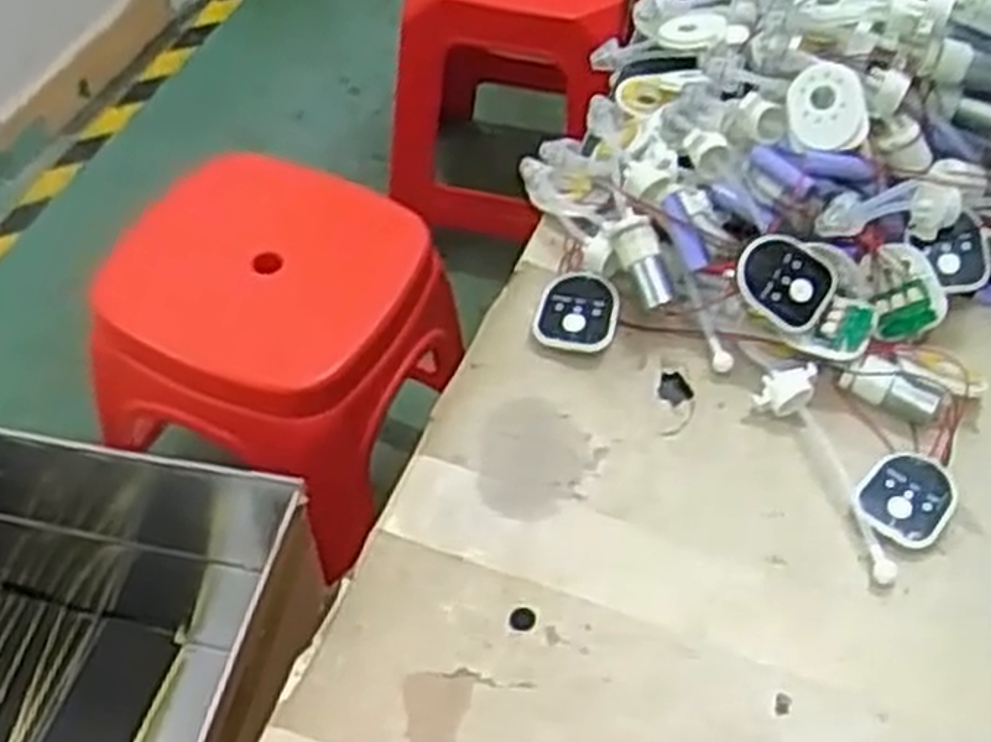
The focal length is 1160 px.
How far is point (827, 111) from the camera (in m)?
0.727
